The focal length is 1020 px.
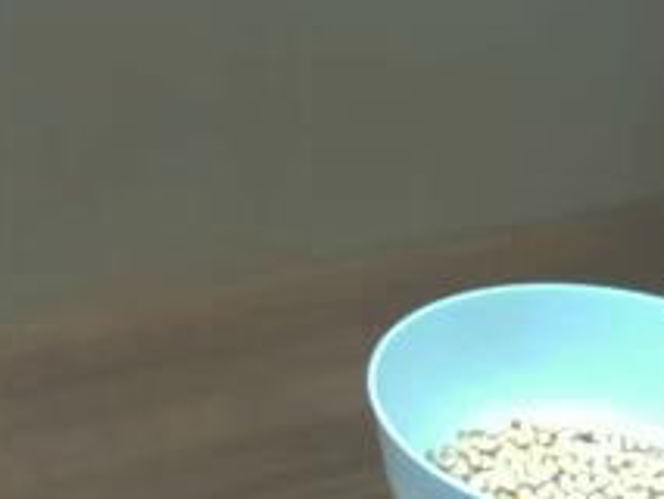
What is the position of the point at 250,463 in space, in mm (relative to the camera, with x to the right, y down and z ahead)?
(-42, 107, 505)

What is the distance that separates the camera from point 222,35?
62.8 cm

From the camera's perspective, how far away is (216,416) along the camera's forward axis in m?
0.54

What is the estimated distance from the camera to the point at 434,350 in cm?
44.1

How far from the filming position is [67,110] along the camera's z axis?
0.61m

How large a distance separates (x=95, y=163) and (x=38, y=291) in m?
0.09

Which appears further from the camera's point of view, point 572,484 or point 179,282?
point 179,282

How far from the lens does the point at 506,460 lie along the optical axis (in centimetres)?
41.7

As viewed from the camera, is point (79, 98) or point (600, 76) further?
point (600, 76)

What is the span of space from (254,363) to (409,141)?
0.21 m

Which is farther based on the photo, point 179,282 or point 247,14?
point 179,282

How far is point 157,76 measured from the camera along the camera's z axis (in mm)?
621

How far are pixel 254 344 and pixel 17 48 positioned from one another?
8.84 inches

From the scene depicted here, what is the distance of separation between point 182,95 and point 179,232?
0.09m

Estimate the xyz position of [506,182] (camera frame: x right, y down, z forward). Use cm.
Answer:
(12.4, -4.8, 75.9)

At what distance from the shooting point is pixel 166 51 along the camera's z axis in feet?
2.02

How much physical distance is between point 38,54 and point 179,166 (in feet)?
0.38

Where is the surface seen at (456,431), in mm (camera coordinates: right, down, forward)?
(53, 80, 452)

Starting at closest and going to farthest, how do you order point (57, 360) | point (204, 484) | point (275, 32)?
point (204, 484) < point (57, 360) < point (275, 32)

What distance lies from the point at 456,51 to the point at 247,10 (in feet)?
0.50

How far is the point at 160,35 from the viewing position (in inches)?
24.09

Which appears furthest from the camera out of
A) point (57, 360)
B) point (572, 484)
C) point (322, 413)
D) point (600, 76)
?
point (600, 76)

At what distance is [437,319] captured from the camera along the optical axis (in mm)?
440
